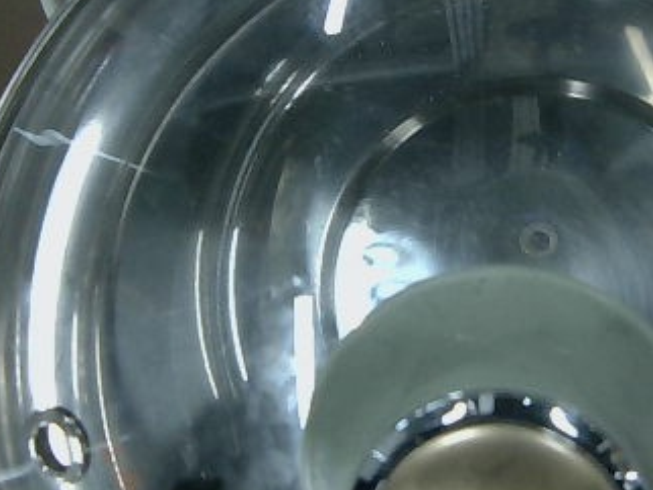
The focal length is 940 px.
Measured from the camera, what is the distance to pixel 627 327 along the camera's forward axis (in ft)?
0.503

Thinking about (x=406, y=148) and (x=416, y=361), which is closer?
(x=416, y=361)

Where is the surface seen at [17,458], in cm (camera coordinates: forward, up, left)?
(22.1, -4.6, 6.7)

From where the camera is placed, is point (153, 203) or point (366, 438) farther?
point (153, 203)

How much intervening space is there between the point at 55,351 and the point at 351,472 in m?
0.103

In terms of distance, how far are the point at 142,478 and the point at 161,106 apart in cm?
8.9

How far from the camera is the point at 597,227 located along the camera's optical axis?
0.271 meters

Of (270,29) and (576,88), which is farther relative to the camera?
(576,88)

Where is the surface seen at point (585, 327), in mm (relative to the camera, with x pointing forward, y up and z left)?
(150, -13, -41)

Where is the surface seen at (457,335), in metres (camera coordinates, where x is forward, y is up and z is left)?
(0.150, -0.014, -0.021)

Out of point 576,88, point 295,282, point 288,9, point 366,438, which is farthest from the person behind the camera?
point 295,282

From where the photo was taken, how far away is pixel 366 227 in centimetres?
27.6

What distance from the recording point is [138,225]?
0.231m

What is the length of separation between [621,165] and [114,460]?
154 mm

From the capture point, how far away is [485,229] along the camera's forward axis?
27.7 cm

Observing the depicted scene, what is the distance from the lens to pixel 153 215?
0.234 meters

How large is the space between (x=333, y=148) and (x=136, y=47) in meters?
0.071

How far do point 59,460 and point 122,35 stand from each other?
9.7cm

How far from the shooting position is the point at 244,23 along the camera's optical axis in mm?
215

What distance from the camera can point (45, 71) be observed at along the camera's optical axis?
20.1cm

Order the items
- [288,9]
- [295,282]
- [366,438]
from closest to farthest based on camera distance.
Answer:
[366,438]
[288,9]
[295,282]

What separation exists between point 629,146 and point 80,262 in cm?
14.9

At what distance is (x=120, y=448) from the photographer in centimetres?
23.4
